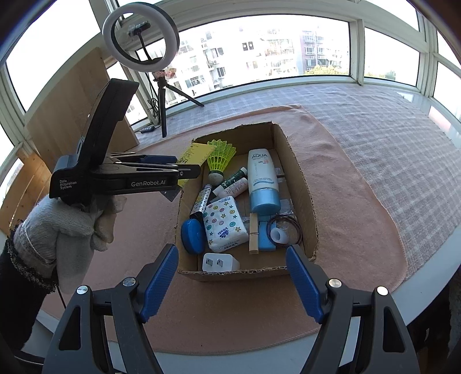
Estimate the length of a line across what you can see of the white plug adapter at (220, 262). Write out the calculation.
Real size ≈ 2.2 cm
Edge pixels: (220, 253), (220, 272)
Apparent size = 272 - 253 = 19 px
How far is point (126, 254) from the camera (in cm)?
29.4
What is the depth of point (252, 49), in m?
0.479
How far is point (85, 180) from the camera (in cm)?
11.0
